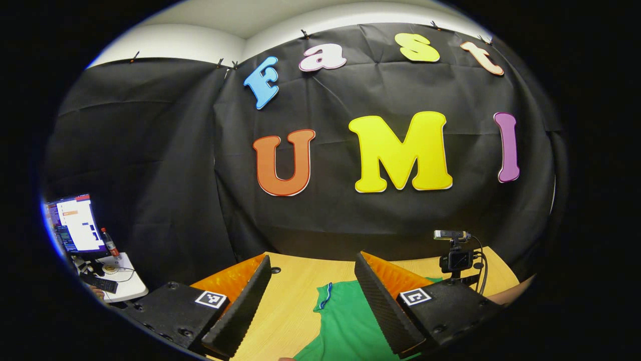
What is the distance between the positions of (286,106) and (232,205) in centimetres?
57.6

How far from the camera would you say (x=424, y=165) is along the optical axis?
1.416 feet

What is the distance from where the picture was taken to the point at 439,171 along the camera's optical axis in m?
0.415

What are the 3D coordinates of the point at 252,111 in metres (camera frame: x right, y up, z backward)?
(-0.297, 0.359, -0.607)

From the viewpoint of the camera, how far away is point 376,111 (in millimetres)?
471

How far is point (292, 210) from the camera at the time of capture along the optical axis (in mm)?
619

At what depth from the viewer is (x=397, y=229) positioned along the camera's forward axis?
19.59 inches

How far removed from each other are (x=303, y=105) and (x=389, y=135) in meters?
0.342

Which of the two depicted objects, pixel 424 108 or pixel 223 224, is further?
pixel 223 224

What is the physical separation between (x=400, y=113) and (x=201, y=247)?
3.432 feet

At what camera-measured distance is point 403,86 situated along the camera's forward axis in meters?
0.419

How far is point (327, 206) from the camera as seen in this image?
0.577 metres

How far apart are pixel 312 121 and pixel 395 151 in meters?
0.318

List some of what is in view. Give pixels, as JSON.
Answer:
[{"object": "white wall", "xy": [176, 45]}, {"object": "small white table", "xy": [120, 286]}, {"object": "bottle", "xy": [109, 241]}, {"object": "lit monitor", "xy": [75, 223]}, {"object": "mount", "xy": [456, 253]}]

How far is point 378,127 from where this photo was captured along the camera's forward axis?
18.62 inches

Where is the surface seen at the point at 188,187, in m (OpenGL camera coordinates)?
(-0.586, -0.023, -0.544)

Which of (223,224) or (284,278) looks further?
(223,224)

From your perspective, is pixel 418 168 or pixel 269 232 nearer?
pixel 418 168
